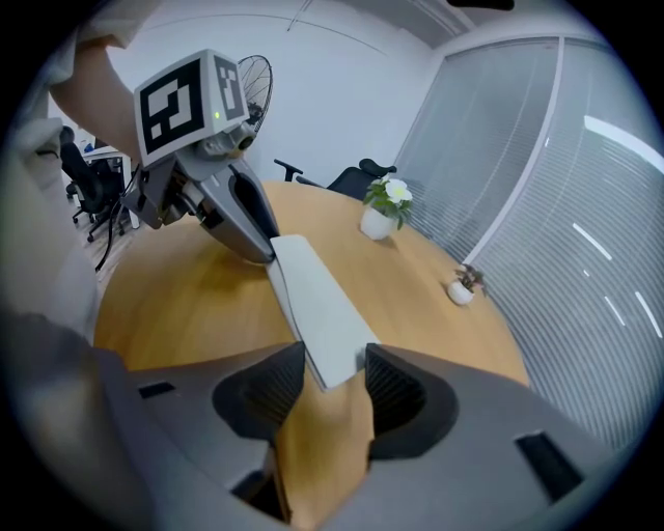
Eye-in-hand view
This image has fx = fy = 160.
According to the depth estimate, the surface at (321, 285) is 16 cm from the camera.
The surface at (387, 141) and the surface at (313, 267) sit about 160 cm from each other.
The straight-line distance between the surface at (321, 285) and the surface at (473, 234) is 85 cm.
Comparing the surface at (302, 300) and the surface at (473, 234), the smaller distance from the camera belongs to the surface at (302, 300).
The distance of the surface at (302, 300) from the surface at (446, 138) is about 133 cm.
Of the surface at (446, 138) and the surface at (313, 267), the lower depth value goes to the surface at (313, 267).
